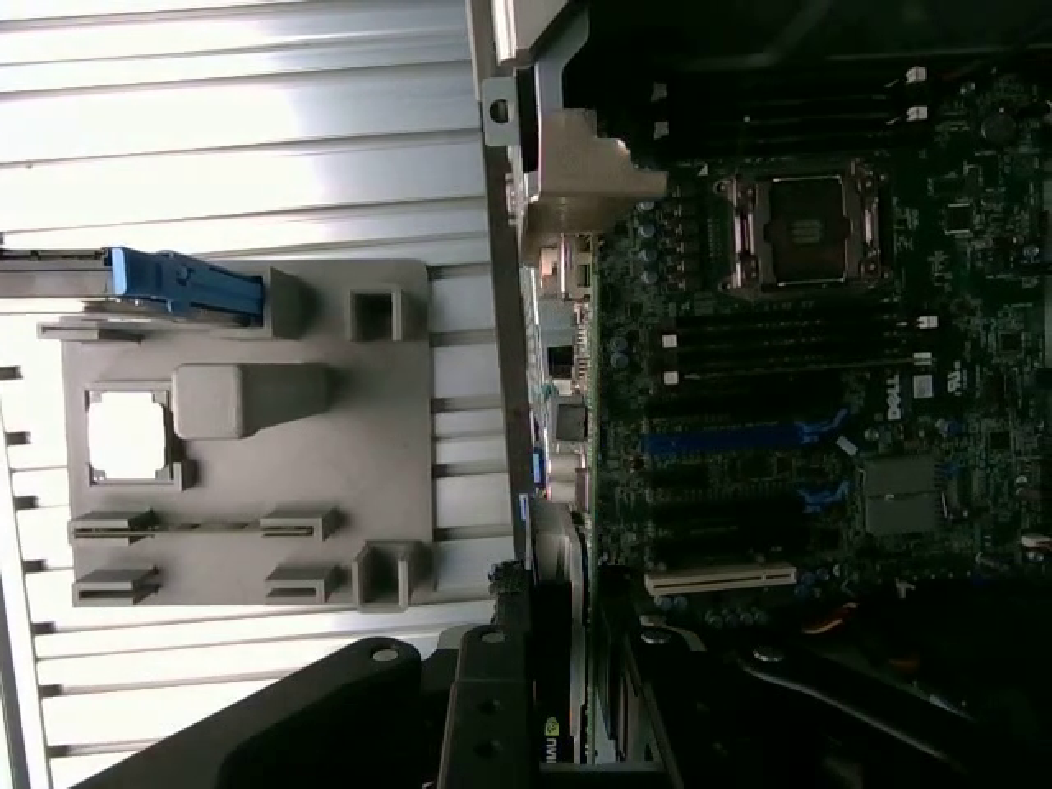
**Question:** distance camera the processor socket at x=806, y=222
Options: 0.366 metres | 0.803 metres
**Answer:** 0.366 metres

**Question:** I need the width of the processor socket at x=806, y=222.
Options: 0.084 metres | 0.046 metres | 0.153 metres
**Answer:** 0.084 metres

